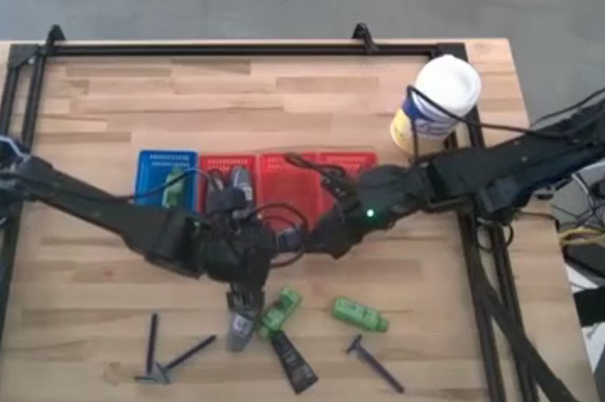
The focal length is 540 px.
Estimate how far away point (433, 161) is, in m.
0.746
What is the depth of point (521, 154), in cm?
70.4
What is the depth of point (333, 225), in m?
0.739
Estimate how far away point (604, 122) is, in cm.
67.2
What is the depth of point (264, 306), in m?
0.782
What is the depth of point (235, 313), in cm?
79.4
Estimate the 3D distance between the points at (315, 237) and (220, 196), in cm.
15.5
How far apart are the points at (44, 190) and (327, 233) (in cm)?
37.6
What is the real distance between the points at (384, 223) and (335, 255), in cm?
9.4
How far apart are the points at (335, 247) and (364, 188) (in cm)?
9.2
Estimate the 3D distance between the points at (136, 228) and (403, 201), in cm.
34.5
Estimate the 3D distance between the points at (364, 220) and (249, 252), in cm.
20.2
